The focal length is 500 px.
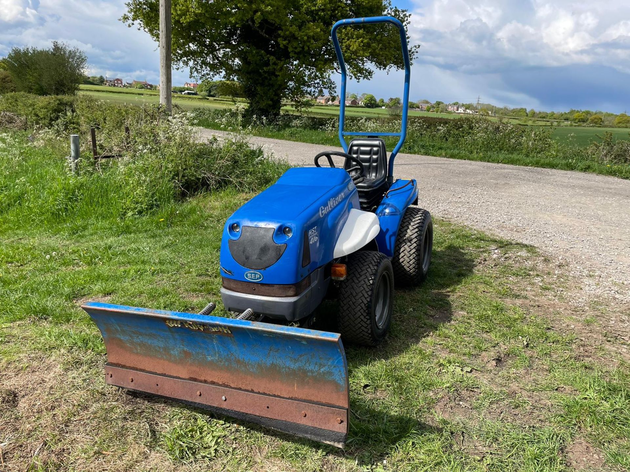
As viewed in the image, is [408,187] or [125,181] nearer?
[408,187]

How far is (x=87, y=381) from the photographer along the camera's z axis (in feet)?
10.0

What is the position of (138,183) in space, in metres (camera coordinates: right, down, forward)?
(-2.35, -0.69, 6.64)

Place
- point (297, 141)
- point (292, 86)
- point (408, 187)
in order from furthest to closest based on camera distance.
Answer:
1. point (292, 86)
2. point (297, 141)
3. point (408, 187)

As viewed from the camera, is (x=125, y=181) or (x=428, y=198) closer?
(x=125, y=181)

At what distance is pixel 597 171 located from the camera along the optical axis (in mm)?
12852

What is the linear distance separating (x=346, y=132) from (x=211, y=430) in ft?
11.0

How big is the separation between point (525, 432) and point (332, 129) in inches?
649

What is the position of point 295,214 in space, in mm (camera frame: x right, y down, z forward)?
(-115, -128, 2939)

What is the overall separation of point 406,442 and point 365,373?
617 millimetres

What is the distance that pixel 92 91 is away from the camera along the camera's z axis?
38.4 metres

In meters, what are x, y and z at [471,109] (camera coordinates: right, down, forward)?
(6.25, -5.04, 19.94)

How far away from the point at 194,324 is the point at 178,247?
306cm

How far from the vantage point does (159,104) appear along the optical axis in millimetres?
8727

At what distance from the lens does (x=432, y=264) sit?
17.7 feet

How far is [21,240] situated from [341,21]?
4203 millimetres

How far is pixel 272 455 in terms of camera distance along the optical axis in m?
2.50

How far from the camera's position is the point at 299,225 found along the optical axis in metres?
2.86

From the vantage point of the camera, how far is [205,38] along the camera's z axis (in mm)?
20516

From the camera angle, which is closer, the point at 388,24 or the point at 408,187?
the point at 408,187

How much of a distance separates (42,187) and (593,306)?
6737 millimetres

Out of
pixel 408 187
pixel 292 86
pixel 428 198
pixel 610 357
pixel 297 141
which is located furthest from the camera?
pixel 292 86

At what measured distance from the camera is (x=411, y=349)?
3514 mm
